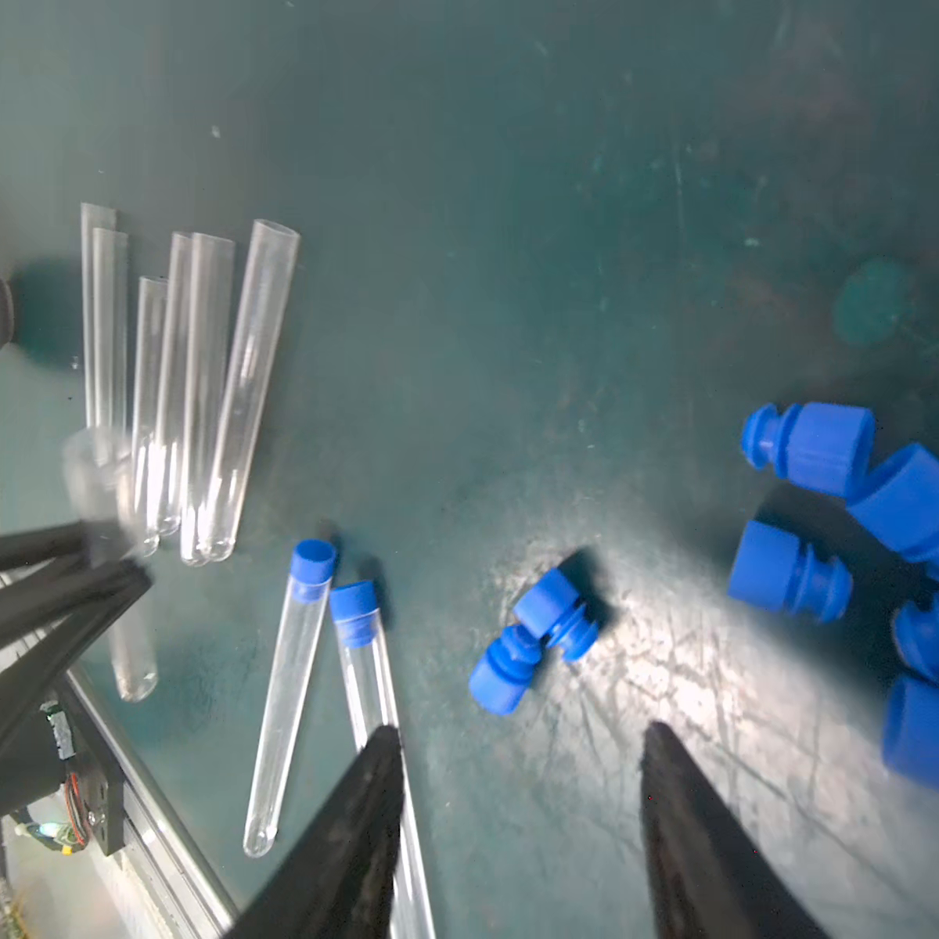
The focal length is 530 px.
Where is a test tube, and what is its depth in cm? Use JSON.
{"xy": [314, 555], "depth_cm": 20.4}
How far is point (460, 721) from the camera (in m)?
0.18
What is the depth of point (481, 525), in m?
0.17
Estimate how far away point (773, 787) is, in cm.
12.1
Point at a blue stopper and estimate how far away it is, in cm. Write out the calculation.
Pixel: (778, 578)
Opposite edges: (780, 611), (803, 544)
Apparent size = √((803 − 780)² + (611 − 544)²) = 71 px
Real size ≈ 1.3 cm
Depth = focal length × real size ÷ apparent size = 530 × 1.3 ÷ 71 = 9.7 cm
